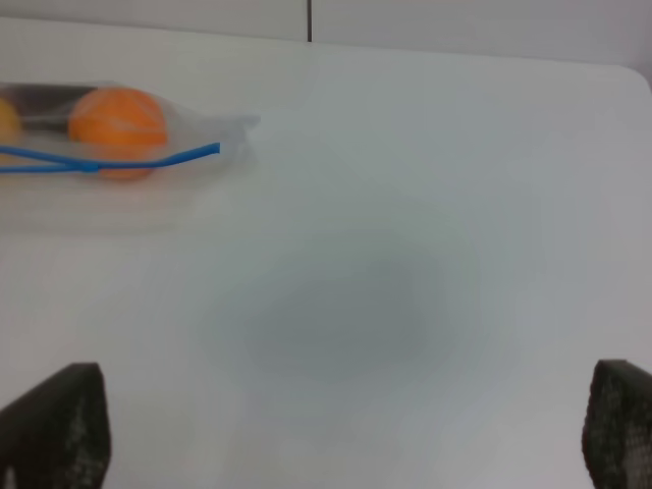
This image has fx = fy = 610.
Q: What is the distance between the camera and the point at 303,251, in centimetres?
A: 45.2 cm
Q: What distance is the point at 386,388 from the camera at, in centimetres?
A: 38.0 cm
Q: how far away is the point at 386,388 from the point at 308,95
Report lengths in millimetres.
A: 307 mm
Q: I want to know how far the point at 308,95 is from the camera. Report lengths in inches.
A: 22.7 in
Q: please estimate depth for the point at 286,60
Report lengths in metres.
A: 0.613 m
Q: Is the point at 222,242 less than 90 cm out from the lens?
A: yes
